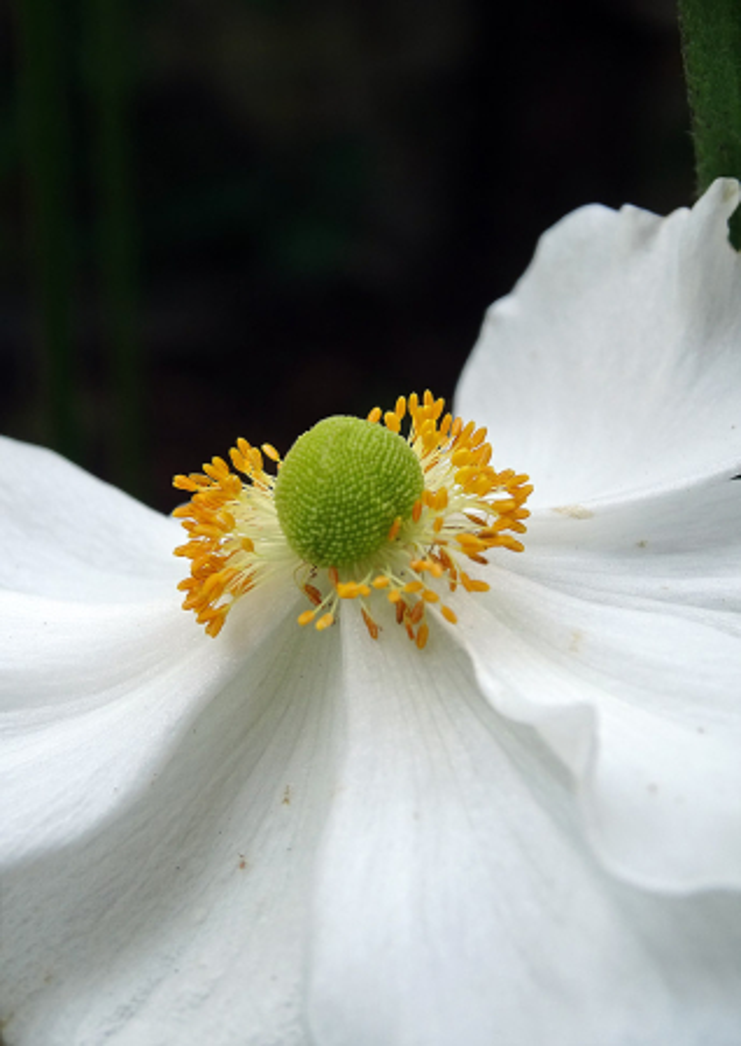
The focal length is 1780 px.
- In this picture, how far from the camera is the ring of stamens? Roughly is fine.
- 9 cm
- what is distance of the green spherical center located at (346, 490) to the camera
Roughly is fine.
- 9 cm
